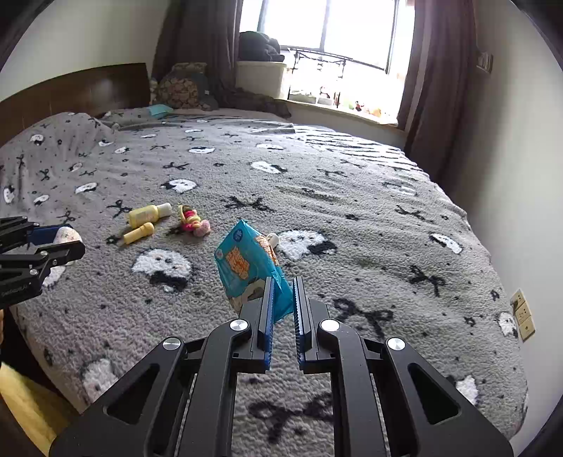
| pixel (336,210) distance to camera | 42.9 centimetres |
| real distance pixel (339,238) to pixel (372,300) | 12.9 centimetres |
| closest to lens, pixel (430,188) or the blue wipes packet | The blue wipes packet |
